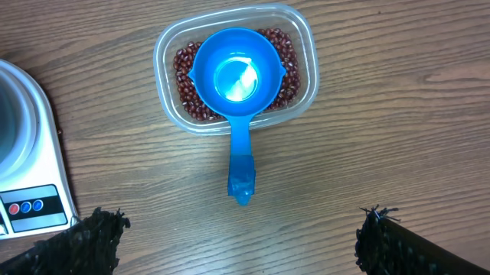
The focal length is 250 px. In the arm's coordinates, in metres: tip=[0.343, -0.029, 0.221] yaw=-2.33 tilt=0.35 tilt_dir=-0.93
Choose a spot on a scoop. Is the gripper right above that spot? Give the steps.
Scoop: at (237, 72)
Where the gripper would land: (234, 159)
Offset right in the image ≈ 0.004 m
Offset up in the image ≈ 0.090 m
Image right, in the arm's axes = (cos(yaw), sin(yaw)) = (cos(-2.33), sin(-2.33)) = (-0.688, -0.725)
Image up, in the arm's axes = (-sin(yaw), cos(yaw)) = (0.725, -0.688)
Move = offset right × image right + offset up × image up = 0.004 × (-0.688, -0.725) + 0.090 × (0.725, -0.688) = (0.062, -0.065) m
New position = tip + move = (0.343, -0.029) + (0.062, -0.065) = (0.405, -0.094) m
Distance to move = √(0.062² + (-0.065)²) = 0.090 m
Lined up (within 0.02 m)? 0.090 ≥ 0.02, so no
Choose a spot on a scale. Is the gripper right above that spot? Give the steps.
Scale: at (38, 212)
Where the gripper would land: (234, 159)
Offset right in the image ≈ -0.239 m
Offset up in the image ≈ -0.076 m
Image right, in the arm's axes = (cos(yaw), sin(yaw)) = (cos(-2.33), sin(-2.33)) = (-0.688, -0.725)
Image up, in the arm's axes = (-sin(yaw), cos(yaw)) = (0.725, -0.688)
Move = offset right × image right + offset up × image up = -0.239 × (-0.688, -0.725) + (-0.076) × (0.725, -0.688) = (0.109, 0.226) m
New position = tip + move = (0.343, -0.029) + (0.109, 0.226) = (0.452, 0.197) m
Distance to move = √(0.109² + 0.226²) = 0.251 m
Lined up (within 0.02 m)? 0.251 ≥ 0.02, so no
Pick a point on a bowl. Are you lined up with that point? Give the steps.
Bowl: at (269, 15)
Where the gripper would land: (234, 159)
Offset right in the image ≈ 0.035 m
Offset up in the image ≈ 0.141 m
Image right, in the arm's axes = (cos(yaw), sin(yaw)) = (cos(-2.33), sin(-2.33)) = (-0.688, -0.725)
Image up, in the arm's axes = (-sin(yaw), cos(yaw)) = (0.725, -0.688)
Move = offset right × image right + offset up × image up = 0.035 × (-0.688, -0.725) + 0.141 × (0.725, -0.688) = (0.078, -0.122) m
New position = tip + move = (0.343, -0.029) + (0.078, -0.122) = (0.421, -0.151) m
Distance to move = √(0.078² + (-0.122)²) = 0.145 m
Lined up (within 0.02 m)? 0.145 ≥ 0.02, so no
